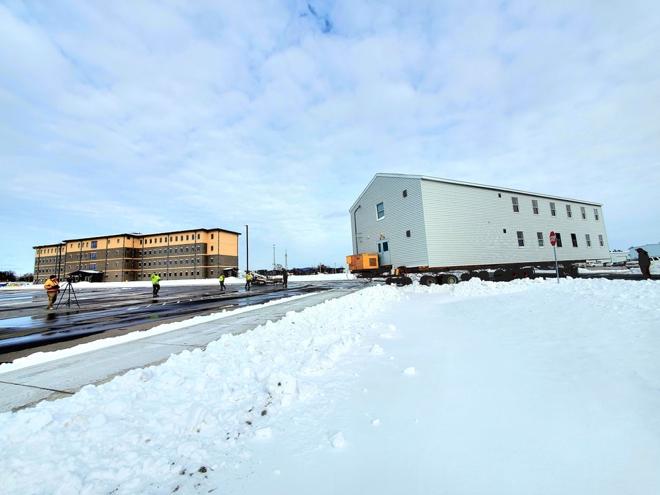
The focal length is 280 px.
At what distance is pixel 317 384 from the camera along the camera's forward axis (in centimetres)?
372

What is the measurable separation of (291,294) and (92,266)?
288 feet

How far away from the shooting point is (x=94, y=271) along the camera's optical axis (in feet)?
240

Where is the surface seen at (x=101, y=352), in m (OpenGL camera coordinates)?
(-4.67, -2.14, -5.82)

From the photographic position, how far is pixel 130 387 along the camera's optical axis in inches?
142

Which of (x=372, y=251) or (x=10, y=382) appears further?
(x=372, y=251)

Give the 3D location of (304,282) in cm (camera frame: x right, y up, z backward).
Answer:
(-348, -475, -3894)

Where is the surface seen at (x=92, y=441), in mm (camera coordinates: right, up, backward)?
(-2114, -1727, -2523)

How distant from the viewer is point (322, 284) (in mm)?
28953

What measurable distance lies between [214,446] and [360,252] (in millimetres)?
23141

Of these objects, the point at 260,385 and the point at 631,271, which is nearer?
the point at 260,385

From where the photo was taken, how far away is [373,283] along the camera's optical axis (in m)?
24.9

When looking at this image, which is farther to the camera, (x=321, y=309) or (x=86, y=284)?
(x=86, y=284)

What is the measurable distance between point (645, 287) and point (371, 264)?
14.9 m

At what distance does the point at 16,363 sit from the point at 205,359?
13.0 feet

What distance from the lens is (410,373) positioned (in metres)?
4.00

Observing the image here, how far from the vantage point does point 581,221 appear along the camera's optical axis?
25.9m

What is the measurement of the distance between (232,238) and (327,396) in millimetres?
78230

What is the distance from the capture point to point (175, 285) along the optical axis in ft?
155

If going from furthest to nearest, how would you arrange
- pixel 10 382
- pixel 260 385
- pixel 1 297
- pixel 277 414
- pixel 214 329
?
pixel 1 297 > pixel 214 329 > pixel 10 382 > pixel 260 385 > pixel 277 414

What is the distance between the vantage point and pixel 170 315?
1122 centimetres

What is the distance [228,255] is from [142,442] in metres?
75.8

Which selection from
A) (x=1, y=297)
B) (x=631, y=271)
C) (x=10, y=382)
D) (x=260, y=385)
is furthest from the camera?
(x=1, y=297)
